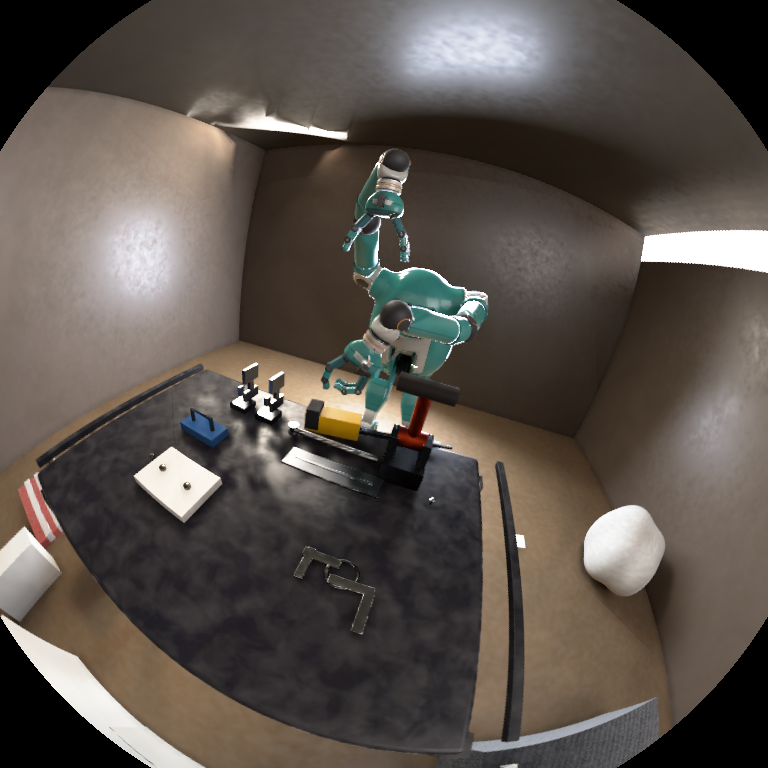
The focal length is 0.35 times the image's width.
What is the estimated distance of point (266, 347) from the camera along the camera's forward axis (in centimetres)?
313.8

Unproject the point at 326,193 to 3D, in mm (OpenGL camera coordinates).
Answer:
(-596, 1975, -2282)

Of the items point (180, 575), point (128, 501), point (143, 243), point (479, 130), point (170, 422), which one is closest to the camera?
point (180, 575)

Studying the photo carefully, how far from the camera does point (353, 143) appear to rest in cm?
198.2

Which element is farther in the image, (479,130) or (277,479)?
(479,130)

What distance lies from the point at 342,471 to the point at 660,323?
2790mm

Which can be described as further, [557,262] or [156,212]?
[557,262]

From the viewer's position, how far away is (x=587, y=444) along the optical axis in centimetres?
231.9

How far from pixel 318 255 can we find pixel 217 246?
1.149 meters

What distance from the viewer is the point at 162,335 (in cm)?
195.9

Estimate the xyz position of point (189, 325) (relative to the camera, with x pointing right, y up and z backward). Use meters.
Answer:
(-2.038, 0.613, -2.283)

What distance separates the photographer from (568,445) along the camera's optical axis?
2465 mm

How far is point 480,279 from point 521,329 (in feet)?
2.075

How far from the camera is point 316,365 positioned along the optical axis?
298.6 cm

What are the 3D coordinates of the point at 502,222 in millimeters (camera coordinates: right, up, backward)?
(1103, 1503, -2042)

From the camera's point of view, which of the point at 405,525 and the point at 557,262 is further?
the point at 557,262

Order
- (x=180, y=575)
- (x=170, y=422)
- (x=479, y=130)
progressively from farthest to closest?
1. (x=479, y=130)
2. (x=170, y=422)
3. (x=180, y=575)

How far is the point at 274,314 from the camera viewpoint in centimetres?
294.2

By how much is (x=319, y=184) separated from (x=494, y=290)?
2108mm

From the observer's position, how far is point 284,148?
2.121 meters

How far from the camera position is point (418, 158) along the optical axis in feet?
6.432

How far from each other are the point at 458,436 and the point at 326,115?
3.028 meters

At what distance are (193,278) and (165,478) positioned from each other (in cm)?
261.8
